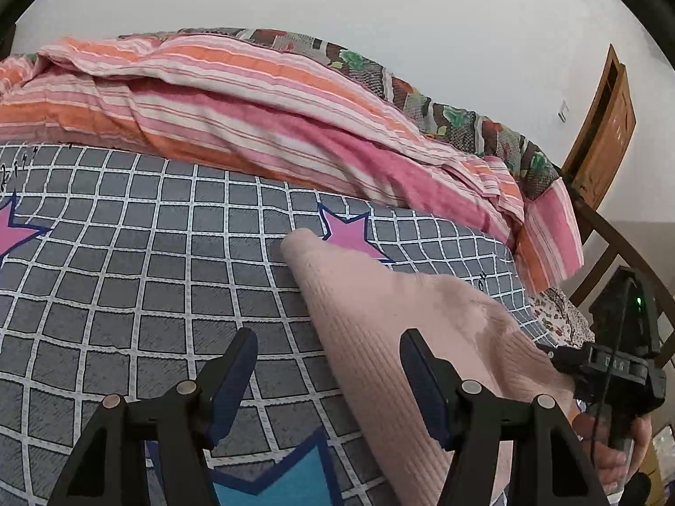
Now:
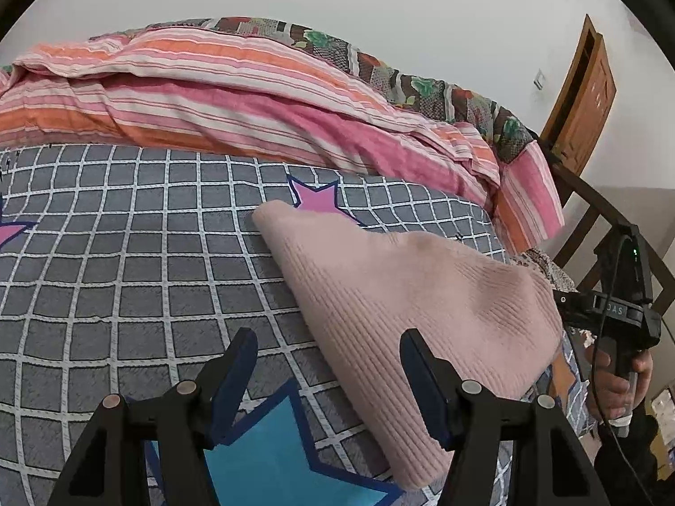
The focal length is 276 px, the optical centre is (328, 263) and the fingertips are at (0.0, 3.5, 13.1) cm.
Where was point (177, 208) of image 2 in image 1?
[202, 230]
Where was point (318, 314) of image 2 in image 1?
[342, 357]
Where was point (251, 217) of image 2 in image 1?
[279, 247]
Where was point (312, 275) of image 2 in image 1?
[337, 314]
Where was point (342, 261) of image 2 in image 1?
[367, 299]
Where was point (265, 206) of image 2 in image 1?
[293, 235]
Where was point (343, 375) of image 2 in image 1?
[365, 423]
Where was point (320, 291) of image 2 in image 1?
[345, 332]
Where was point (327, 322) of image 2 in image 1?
[350, 365]
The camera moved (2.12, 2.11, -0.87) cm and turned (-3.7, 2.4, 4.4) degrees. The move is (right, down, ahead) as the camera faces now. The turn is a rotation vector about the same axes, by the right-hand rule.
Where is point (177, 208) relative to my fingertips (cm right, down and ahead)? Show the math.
In image 1: (202, 230)
Lens distortion: too large to triangulate
Depth ≈ 28.3 cm
Right of the camera ≈ -17.7 cm
Down from the camera ≈ -6.4 cm
From the fingertips = (right, down, depth) − fingertips = (-17.7, -6.4, 28.3) − (0.0, 3.5, 13.1) = (-17.7, -9.9, 15.2) cm
Is that point where the fingertips would close? no
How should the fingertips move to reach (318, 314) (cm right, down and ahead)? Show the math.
In image 1: (342, 357)
Lens distortion: too large to triangulate
Depth ≈ 20.7 cm
Right of the camera = (x − centre x) × depth ÷ focal length = (318 − 328) × 20.7 ÷ 276 = -0.8 cm
Down from the camera = (y − centre y) × depth ÷ focal length = (314 − 263) × 20.7 ÷ 276 = 3.8 cm
From the fingertips = (right, down, depth) − fingertips = (-0.8, 3.8, 20.7) − (0.0, 3.5, 13.1) = (-0.8, 0.3, 7.6) cm
Is that point where the fingertips would close? no
